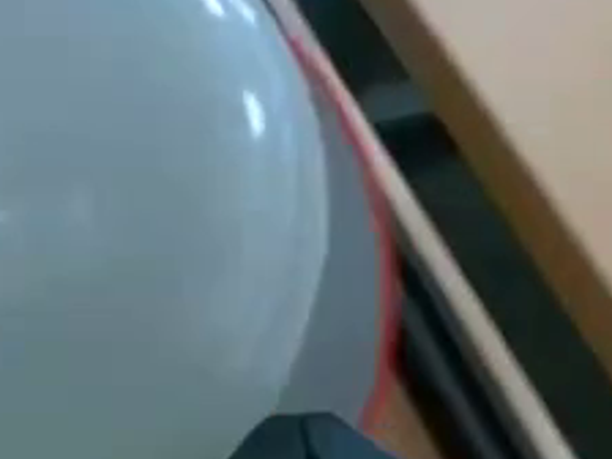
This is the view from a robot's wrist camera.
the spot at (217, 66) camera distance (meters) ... 0.118
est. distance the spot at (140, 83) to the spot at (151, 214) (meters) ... 0.017
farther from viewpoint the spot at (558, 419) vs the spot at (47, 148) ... spot at (558, 419)
